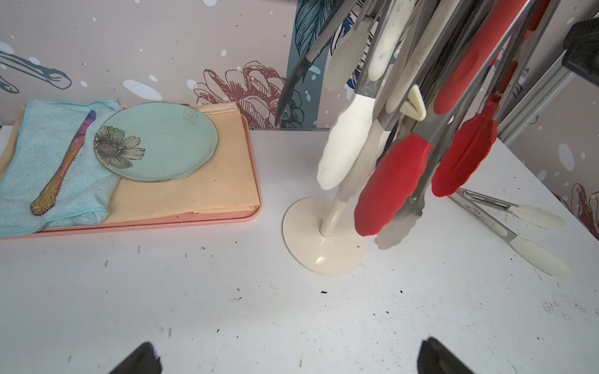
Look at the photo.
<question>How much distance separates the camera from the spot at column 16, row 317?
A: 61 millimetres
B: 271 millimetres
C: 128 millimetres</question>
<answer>B</answer>
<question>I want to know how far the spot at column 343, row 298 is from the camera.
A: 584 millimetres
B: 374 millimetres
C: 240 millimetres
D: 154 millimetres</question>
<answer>B</answer>
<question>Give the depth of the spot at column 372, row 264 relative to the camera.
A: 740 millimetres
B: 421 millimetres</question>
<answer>B</answer>
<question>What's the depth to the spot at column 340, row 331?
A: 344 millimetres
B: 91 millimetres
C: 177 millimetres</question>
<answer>A</answer>
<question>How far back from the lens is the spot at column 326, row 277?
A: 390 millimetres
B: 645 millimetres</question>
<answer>A</answer>
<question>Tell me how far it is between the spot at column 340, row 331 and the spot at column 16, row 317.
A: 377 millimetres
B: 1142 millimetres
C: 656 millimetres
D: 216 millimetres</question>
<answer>A</answer>
